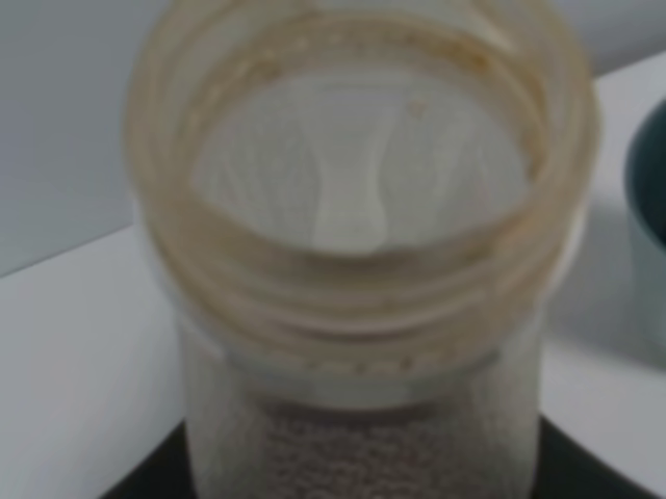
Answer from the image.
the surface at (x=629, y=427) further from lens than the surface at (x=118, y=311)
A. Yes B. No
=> B
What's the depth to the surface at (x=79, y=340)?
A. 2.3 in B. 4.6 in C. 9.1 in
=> C
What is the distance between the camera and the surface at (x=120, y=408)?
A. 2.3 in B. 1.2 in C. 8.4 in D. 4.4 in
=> C
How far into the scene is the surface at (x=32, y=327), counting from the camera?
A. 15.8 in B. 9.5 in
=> B
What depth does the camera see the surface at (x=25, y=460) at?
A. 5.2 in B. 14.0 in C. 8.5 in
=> C
